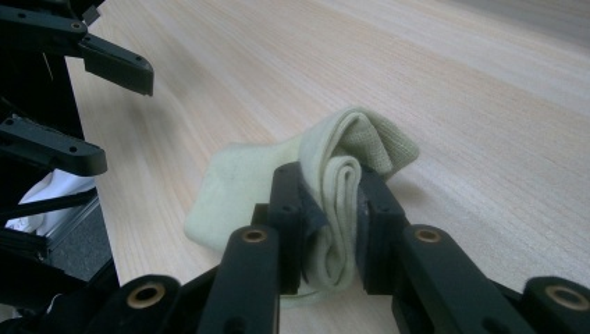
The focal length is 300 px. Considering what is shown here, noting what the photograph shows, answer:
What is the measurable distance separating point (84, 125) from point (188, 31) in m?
0.118

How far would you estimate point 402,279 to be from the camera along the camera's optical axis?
0.070m

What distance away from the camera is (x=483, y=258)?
9.7 centimetres

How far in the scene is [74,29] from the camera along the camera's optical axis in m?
0.165

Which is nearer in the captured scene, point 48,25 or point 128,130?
point 48,25

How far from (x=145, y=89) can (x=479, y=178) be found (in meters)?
0.187

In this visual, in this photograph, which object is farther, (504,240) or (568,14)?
(568,14)

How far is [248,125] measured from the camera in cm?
17.0

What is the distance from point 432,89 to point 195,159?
129 mm

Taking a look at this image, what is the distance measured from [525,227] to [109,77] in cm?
22.0

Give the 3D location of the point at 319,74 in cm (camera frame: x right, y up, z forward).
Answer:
(1.4, 5.1, 16.5)

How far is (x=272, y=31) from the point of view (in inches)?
7.98

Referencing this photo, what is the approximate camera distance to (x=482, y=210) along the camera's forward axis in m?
0.103

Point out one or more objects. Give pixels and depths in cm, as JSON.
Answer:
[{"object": "cloth", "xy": [341, 149], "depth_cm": 9.5}]

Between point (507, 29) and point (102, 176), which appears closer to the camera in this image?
point (507, 29)

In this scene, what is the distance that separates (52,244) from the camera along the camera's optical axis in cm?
128.5

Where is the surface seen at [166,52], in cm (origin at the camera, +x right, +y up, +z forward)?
(-10.7, 9.5, 25.0)

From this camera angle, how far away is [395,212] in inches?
2.83
